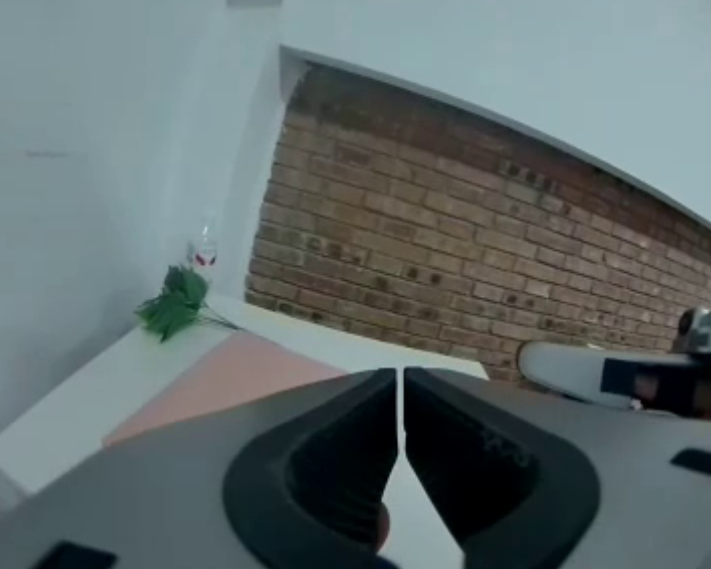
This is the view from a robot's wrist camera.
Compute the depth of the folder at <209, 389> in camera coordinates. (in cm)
42.7
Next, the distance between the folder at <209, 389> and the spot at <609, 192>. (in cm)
128.6
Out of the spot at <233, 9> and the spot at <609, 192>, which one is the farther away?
spot at <609, 192>
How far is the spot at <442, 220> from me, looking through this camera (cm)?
89.6
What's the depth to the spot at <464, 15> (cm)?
55.0
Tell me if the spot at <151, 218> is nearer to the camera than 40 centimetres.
No
